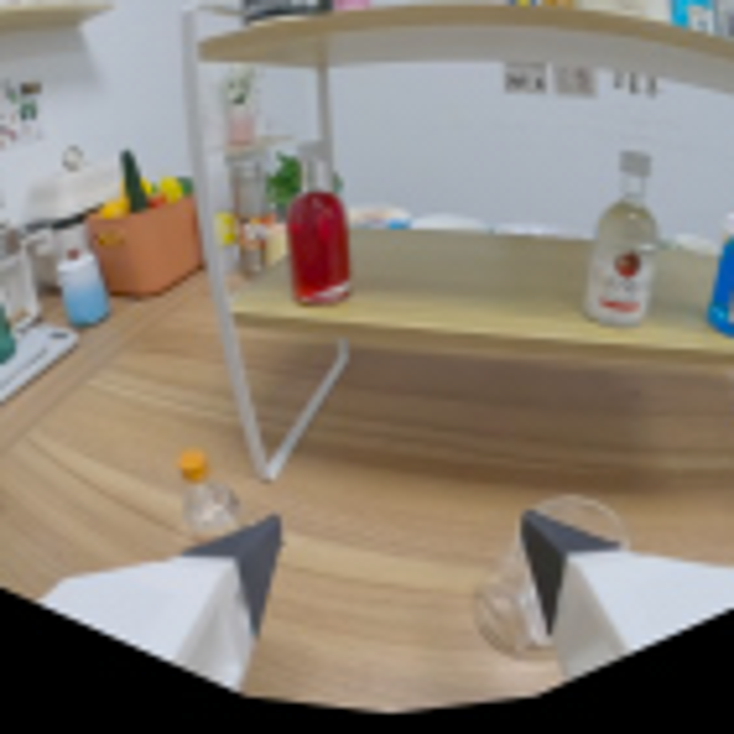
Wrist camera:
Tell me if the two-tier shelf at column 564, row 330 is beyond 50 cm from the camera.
no
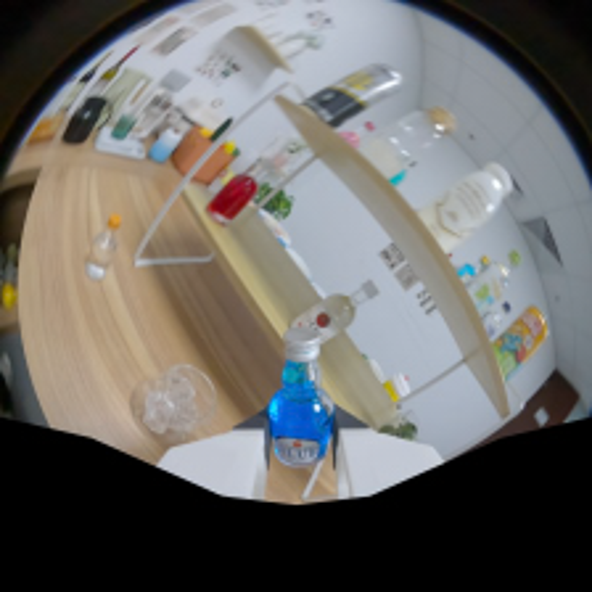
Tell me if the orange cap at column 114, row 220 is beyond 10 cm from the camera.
yes
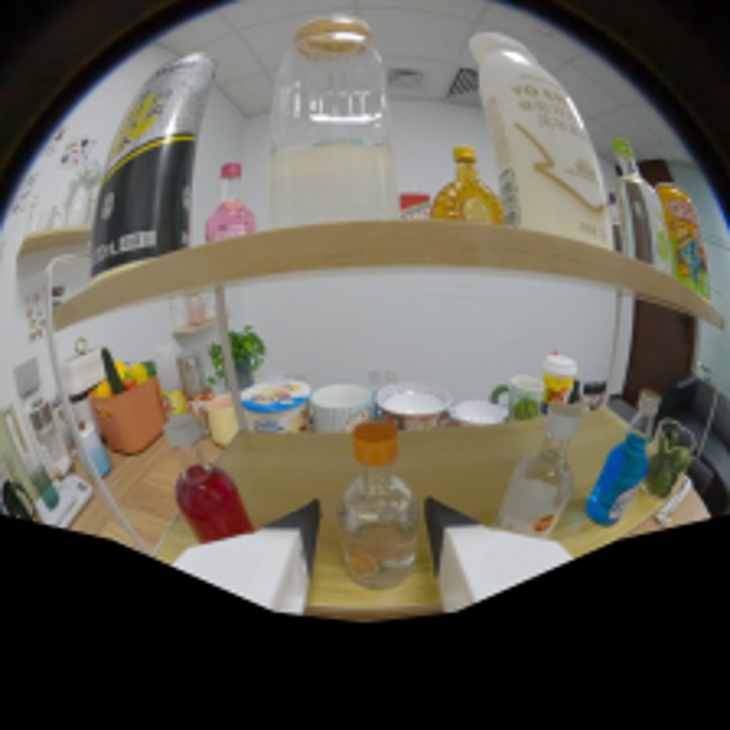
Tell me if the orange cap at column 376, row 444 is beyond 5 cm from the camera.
yes
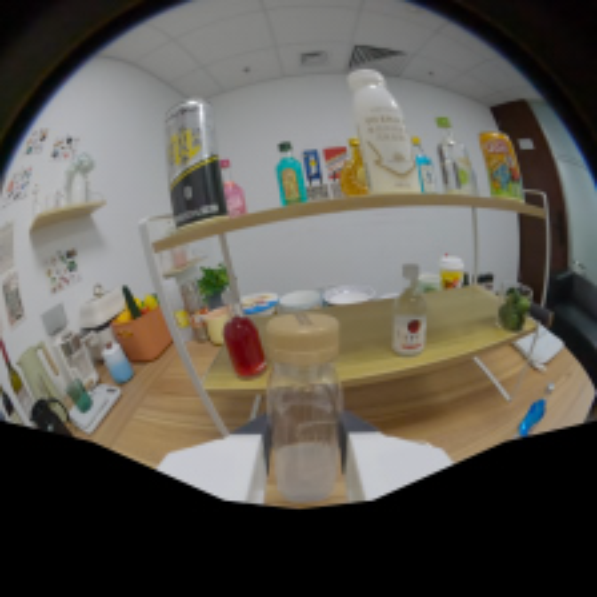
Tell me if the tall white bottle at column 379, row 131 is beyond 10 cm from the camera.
yes
